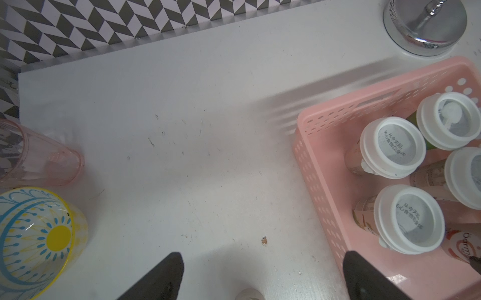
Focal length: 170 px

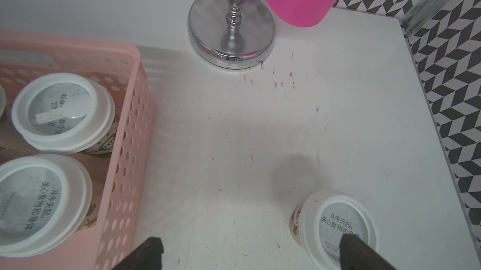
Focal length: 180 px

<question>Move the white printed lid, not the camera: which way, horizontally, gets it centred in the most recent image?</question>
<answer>right</answer>
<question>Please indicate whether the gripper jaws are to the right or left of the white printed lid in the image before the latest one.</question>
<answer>left</answer>
